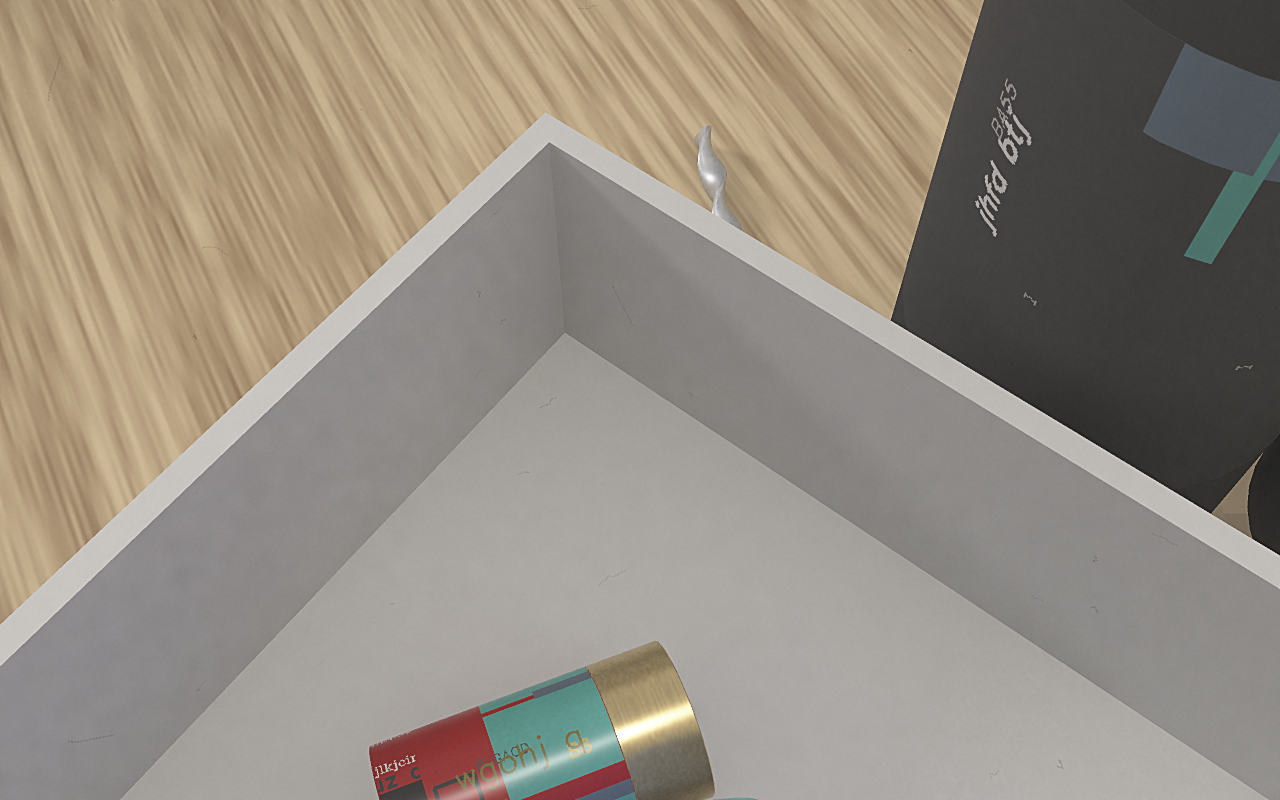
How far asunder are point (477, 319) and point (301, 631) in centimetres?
8.0

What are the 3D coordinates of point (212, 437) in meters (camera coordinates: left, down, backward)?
(0.077, 0.007, -0.245)

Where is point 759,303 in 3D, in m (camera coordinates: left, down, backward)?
(-0.024, -0.019, -0.273)

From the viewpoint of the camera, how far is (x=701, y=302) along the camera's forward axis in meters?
0.29

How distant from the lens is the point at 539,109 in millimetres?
383

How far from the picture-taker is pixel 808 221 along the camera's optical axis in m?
0.36

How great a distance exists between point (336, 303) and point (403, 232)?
27 millimetres

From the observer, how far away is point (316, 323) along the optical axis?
1.139ft

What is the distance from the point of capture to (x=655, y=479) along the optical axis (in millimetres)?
322

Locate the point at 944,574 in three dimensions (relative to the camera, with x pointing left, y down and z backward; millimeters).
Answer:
(-68, 39, -305)

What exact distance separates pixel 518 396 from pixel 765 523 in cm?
6.8

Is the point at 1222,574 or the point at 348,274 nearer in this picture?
the point at 1222,574

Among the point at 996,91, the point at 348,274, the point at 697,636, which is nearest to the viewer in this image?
the point at 996,91

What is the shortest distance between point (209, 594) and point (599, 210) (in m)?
0.11

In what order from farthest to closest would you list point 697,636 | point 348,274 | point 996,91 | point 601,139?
point 601,139 → point 348,274 → point 697,636 → point 996,91

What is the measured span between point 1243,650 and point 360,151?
0.831 feet

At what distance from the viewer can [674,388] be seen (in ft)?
1.07

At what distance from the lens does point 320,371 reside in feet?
0.84

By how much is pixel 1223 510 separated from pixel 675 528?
0.424ft

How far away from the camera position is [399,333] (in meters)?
0.27

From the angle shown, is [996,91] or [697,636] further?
[697,636]

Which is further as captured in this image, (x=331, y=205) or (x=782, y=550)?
(x=331, y=205)

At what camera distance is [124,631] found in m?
0.25
